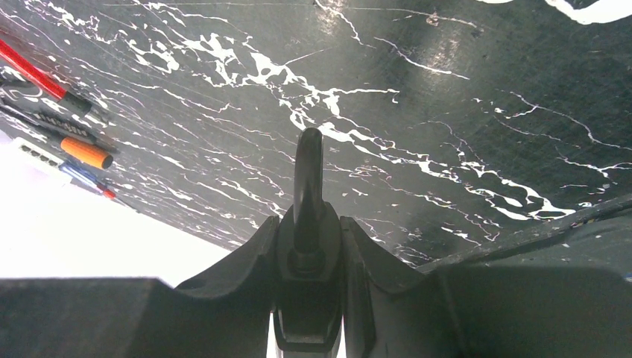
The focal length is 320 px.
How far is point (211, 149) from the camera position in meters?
0.343

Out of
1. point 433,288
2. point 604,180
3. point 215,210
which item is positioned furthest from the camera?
point 215,210

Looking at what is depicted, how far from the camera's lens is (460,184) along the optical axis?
248 mm

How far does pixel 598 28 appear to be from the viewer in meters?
0.130

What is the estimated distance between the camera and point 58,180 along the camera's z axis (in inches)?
29.68

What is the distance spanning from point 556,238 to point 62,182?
95.6cm

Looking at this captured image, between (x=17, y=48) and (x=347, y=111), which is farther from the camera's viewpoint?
(x=17, y=48)

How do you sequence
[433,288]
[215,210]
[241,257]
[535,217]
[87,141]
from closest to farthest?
1. [433,288]
2. [241,257]
3. [535,217]
4. [87,141]
5. [215,210]

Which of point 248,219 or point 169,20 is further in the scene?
point 248,219

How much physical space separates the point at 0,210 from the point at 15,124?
25.8cm

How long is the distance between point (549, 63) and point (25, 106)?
1.831 ft

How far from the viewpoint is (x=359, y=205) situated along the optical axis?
13.18 inches

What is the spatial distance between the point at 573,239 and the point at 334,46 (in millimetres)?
247

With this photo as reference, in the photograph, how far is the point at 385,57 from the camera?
0.577 feet

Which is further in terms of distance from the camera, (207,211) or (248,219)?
(207,211)

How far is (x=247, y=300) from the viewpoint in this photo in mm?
72

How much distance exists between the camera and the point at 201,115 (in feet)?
0.956

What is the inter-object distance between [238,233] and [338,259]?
1.685 ft

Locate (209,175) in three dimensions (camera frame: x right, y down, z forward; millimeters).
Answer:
(-136, -8, 407)

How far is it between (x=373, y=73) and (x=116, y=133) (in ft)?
1.133

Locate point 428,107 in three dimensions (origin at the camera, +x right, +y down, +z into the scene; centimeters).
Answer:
(6.7, -4.5, 19.4)

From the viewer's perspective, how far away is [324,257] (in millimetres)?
110

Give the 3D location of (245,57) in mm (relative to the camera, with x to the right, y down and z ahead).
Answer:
(-47, -82, 212)
